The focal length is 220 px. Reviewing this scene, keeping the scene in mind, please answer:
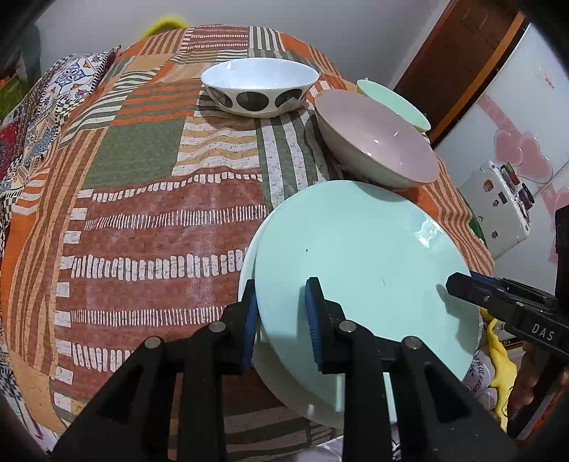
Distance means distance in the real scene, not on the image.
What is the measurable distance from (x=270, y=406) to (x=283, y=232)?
11.4 cm

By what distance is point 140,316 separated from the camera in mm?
120

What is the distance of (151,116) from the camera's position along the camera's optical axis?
0.675 ft

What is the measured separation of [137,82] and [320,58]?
1.932 ft

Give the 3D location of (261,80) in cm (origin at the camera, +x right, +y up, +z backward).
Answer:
(-3.4, 21.4, -25.9)

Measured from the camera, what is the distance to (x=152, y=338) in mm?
64

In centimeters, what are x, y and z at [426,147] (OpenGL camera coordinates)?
(17.7, 10.3, -21.7)

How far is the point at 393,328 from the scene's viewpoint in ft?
0.404

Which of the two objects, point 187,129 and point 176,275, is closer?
point 176,275

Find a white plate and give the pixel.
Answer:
(249, 263)

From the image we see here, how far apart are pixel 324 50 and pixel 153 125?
1.749 metres

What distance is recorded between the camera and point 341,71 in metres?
1.522

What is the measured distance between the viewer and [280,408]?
0.343 feet

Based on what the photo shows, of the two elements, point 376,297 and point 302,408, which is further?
point 376,297

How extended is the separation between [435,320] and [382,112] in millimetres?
249

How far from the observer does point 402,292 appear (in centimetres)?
13.9

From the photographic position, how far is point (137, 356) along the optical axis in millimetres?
55

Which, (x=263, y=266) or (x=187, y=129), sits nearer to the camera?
(x=263, y=266)
